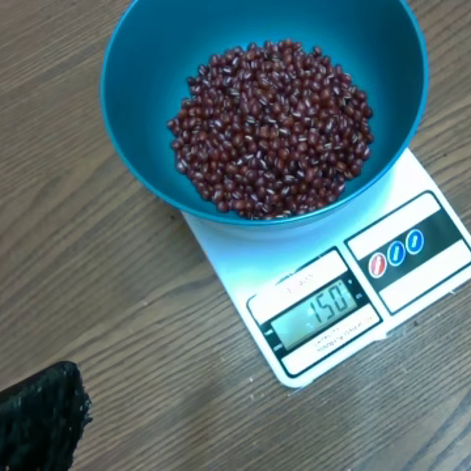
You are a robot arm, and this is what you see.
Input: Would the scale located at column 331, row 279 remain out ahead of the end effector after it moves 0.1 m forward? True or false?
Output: True.
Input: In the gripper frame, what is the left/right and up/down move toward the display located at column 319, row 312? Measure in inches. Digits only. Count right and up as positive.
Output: 1, -3
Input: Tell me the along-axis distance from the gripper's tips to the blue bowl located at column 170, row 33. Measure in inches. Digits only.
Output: 8
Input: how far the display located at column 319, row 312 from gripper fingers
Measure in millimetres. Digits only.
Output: 171
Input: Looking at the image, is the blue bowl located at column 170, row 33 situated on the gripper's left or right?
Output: left
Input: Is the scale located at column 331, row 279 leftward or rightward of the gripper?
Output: right
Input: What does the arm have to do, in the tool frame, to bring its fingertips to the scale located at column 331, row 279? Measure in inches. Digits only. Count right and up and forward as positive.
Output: 1, -3, 6
